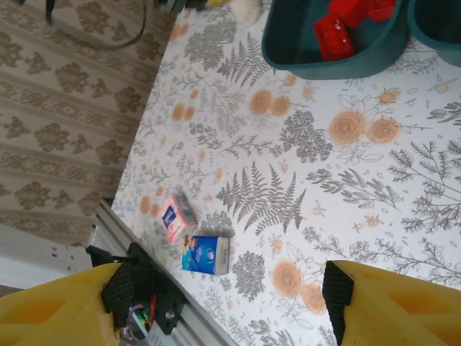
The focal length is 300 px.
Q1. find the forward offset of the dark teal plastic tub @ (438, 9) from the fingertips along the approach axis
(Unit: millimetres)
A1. About 245 mm

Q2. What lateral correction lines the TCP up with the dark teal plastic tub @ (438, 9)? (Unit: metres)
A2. 0.204 m right

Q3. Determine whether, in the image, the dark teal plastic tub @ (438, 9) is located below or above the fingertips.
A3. Above

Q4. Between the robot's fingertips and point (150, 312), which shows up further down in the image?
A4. Point (150, 312)

